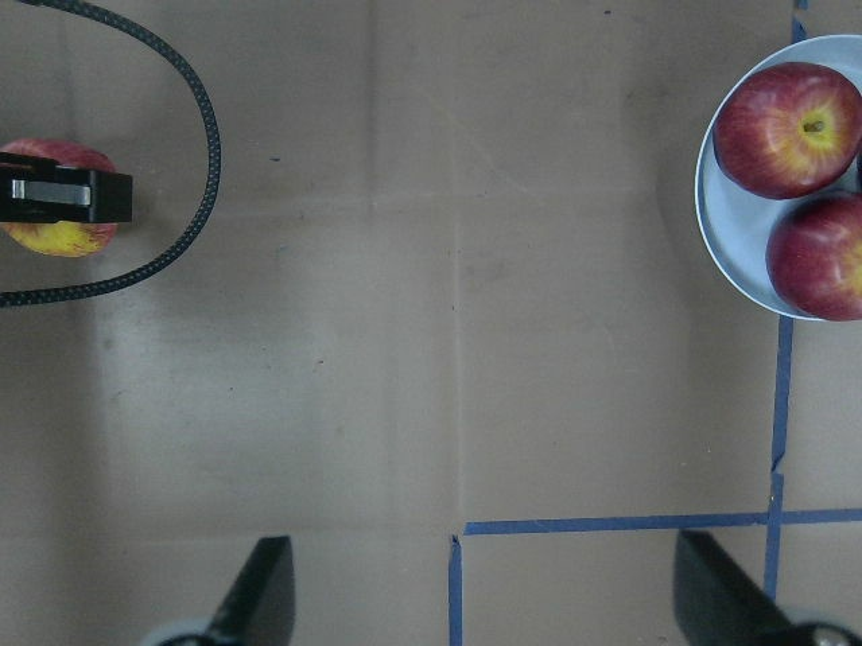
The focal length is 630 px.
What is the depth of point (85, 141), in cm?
41.4
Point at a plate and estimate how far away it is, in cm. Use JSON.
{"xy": [737, 221], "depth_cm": 41.7}
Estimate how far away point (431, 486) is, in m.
0.451
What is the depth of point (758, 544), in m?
0.459
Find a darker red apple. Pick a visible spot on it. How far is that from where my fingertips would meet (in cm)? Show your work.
Where the fingertips would meet: pixel (480, 549), depth ≈ 16.0 cm
Darker red apple: pixel (788, 127), depth ≈ 34.8 cm
Ahead = object depth - fingertip depth = 34.8 - 16.0 = 18.8 cm
Right of the fingertips ≈ 18.7 cm
Down from the fingertips ≈ -16.8 cm
Total distance = √(ahead² + right² + down²) = √(18.8² + 18.7² + (-16.8)²) = 31.4 cm
